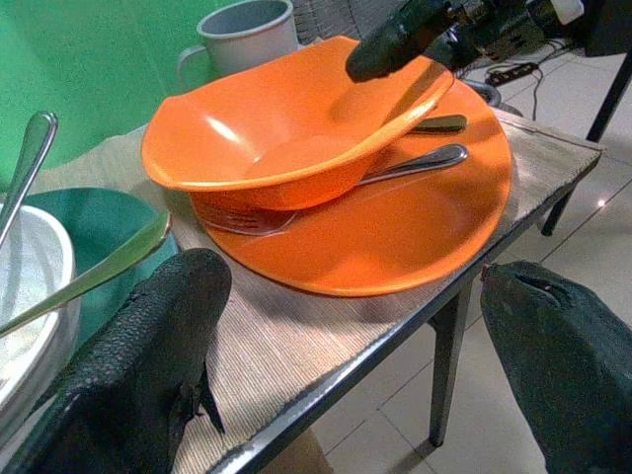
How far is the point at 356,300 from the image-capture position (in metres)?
0.205

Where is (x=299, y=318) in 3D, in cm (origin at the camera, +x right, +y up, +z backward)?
(-1.0, -4.1, -20.4)

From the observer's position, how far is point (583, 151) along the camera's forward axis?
253 mm

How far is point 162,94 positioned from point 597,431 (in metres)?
0.419

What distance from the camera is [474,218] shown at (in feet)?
0.712

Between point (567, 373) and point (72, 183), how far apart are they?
0.379 m

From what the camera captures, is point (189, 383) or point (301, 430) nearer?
point (189, 383)

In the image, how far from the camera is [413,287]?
199mm

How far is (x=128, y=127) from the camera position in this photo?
0.389 m

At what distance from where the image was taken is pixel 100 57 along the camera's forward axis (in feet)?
1.136

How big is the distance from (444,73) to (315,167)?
0.086 metres

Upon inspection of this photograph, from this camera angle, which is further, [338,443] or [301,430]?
[338,443]

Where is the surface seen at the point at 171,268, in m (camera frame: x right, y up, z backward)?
(-0.030, -0.006, -0.082)

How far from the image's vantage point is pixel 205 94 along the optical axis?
11.65 inches

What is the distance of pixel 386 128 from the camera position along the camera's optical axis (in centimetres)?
18.1

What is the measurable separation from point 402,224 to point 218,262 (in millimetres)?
148

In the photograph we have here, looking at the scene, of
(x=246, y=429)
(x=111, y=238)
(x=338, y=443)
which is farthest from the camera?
(x=338, y=443)

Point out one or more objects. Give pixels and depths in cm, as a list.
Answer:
- orange plate (395, 218): 23.0 cm
